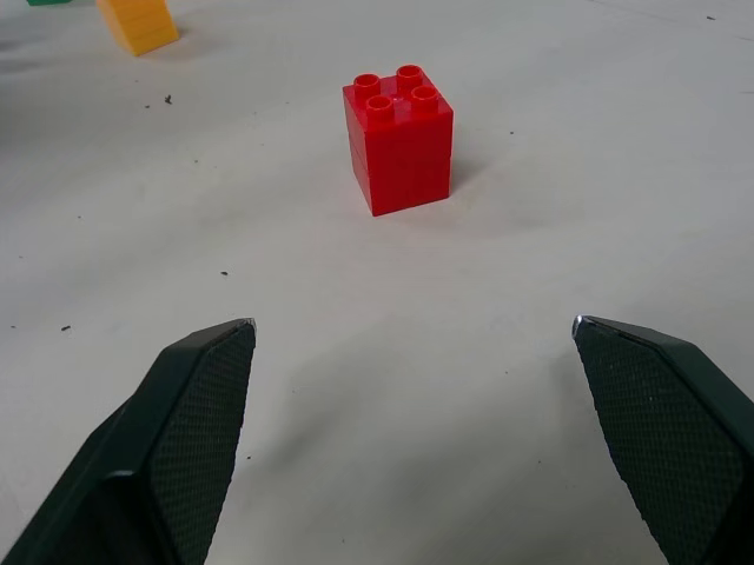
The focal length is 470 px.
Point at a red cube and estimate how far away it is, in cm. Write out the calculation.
Position in the image: (397, 143)
Edge pixels: (389, 75), (417, 205)
Apparent size = √((417 − 389)² + (205 − 75)²) = 133 px
Physical size ≈ 4.7 cm
Distance from the camera = focal length × physical size ÷ apparent size = 470 × 4.7 ÷ 133 = 16.6 cm
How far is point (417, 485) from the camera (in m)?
0.10
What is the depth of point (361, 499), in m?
0.10
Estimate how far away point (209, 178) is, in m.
0.19
